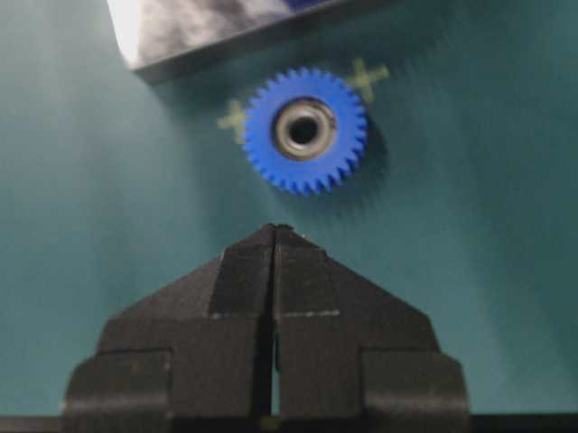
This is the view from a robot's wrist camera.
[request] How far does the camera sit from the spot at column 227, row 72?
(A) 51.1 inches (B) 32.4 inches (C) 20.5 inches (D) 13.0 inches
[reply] D
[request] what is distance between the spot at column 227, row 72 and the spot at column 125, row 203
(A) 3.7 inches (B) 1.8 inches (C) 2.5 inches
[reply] A
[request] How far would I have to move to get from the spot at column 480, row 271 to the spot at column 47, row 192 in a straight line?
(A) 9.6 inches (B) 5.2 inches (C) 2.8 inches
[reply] A
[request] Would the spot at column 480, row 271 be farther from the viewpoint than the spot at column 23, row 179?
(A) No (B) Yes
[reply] A
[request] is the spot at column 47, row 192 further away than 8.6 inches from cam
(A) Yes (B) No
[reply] A
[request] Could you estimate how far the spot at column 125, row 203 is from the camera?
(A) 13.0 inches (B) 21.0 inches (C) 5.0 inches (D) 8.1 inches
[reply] A
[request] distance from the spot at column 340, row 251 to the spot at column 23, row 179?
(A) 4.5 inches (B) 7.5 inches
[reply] B
